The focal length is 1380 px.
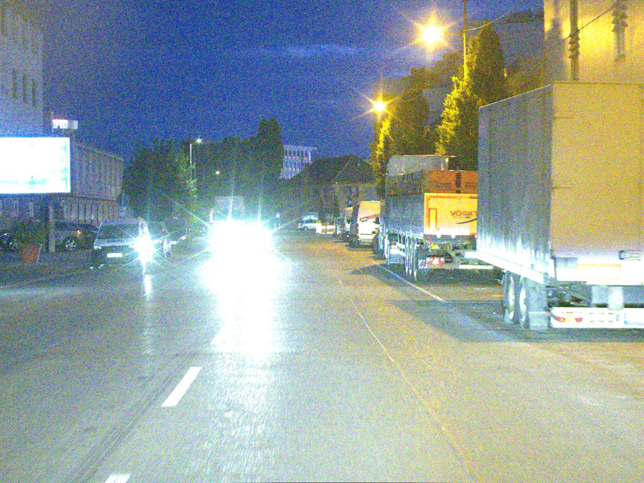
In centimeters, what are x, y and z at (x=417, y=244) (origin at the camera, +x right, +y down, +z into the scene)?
(266, 7, 3830)

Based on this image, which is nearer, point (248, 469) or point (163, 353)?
point (248, 469)

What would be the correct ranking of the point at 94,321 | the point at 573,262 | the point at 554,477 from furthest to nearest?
the point at 94,321 > the point at 573,262 > the point at 554,477

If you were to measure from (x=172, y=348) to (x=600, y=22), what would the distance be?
31.7 m

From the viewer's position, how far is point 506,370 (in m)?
14.0

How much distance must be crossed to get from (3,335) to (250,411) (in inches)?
385

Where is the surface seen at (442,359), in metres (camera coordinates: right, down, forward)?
(1.31, 1.28, 15.10)

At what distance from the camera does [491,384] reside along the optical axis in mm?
12694

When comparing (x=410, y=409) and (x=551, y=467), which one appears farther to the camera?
(x=410, y=409)

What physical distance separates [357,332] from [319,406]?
7.65 metres

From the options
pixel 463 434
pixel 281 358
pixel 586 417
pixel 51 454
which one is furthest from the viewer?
pixel 281 358

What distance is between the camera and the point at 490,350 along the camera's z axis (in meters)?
16.1

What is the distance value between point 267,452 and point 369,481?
1191 mm

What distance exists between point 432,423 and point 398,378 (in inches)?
120

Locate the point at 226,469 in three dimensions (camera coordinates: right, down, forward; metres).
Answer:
(-0.58, 1.38, 8.43)

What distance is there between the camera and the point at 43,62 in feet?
253

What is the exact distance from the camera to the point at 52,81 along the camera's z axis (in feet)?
262

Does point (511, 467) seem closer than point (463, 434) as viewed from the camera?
Yes

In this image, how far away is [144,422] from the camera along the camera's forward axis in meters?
10.2

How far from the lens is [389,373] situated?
13610mm

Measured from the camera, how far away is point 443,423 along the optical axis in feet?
33.9

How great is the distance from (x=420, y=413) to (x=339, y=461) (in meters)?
2.17

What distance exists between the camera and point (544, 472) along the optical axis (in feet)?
27.4
